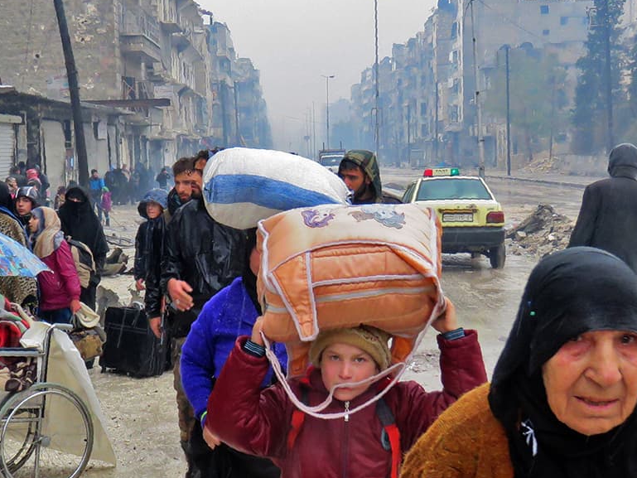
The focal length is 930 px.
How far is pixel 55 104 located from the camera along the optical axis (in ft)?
98.6

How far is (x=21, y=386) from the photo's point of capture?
5.36 metres

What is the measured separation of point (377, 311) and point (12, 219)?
5734 millimetres

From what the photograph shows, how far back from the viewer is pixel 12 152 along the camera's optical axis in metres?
27.8

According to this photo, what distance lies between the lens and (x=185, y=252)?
496cm

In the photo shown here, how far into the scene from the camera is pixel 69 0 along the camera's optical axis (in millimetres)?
40100

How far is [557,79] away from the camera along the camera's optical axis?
66.3m

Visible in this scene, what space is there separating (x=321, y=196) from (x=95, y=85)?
127ft

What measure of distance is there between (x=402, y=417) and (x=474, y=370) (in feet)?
0.83

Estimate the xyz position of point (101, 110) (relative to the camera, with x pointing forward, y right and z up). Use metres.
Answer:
(37.62, -8.57, 5.07)

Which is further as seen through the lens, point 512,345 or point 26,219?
point 26,219

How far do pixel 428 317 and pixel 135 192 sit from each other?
38.9 metres

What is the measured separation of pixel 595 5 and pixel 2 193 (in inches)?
2074

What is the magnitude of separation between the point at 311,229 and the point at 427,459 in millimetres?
828

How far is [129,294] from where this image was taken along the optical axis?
533 inches

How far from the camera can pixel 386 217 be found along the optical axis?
91.3 inches

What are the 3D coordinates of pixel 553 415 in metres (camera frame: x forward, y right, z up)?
(1.55, 0.40, -0.30)

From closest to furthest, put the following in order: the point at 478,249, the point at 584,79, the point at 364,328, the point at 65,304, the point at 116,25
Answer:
1. the point at 364,328
2. the point at 65,304
3. the point at 478,249
4. the point at 116,25
5. the point at 584,79

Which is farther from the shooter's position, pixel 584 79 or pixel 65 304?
pixel 584 79

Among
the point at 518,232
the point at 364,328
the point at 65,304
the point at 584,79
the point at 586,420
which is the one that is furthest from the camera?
the point at 584,79

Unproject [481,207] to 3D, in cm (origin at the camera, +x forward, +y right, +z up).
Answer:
(1504, 267, 51)

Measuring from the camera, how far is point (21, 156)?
93.6ft

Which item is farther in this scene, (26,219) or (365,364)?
(26,219)
